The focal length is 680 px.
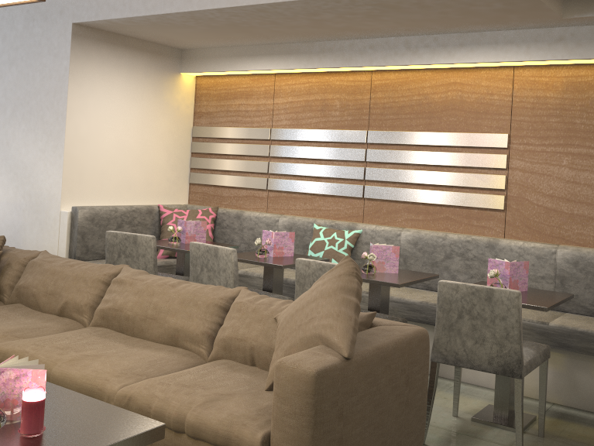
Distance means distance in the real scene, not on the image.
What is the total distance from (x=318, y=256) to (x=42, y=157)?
2.19m

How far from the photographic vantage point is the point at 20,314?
3637mm

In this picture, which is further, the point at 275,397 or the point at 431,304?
the point at 431,304

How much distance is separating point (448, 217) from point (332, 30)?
4.96 feet

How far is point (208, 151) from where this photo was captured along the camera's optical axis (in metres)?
5.93

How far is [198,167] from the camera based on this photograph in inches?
236

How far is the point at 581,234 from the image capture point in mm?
4166

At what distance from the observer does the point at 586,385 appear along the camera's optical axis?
12.3 ft

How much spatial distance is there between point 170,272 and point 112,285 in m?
1.84

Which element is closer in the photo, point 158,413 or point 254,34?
point 158,413

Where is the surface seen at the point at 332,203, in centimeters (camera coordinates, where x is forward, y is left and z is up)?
(522, -27, 15)

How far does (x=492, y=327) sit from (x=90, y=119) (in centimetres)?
347

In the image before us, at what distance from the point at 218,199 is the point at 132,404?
11.2 ft

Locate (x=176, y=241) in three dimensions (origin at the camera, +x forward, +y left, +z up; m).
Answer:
(4.76, 0.82, -0.12)

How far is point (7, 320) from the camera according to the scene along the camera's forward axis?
11.6 ft

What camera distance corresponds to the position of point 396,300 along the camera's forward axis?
4.30m

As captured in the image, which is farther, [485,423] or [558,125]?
[558,125]

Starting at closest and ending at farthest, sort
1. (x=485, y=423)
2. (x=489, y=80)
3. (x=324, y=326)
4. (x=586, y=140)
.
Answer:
1. (x=324, y=326)
2. (x=485, y=423)
3. (x=586, y=140)
4. (x=489, y=80)

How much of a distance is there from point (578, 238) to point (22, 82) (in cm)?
418

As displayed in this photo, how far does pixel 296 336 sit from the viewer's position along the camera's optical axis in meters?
2.55

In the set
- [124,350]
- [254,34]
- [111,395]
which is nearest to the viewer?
[111,395]

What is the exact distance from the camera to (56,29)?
5062 mm

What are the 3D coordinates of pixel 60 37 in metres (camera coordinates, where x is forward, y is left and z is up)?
(5.03, 1.74, 1.36)
